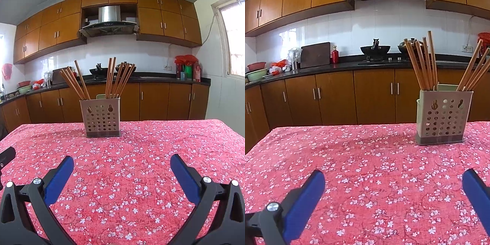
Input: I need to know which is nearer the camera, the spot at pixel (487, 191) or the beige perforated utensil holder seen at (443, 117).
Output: the spot at pixel (487, 191)
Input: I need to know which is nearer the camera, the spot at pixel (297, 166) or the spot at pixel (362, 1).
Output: the spot at pixel (297, 166)
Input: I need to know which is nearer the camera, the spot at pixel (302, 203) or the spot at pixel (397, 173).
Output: the spot at pixel (302, 203)
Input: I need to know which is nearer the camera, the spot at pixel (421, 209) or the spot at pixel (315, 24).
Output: the spot at pixel (421, 209)
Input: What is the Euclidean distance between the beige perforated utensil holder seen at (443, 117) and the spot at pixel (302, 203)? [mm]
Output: roughly 362 millimetres
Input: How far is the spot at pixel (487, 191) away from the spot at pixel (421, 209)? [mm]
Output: roughly 179 millimetres
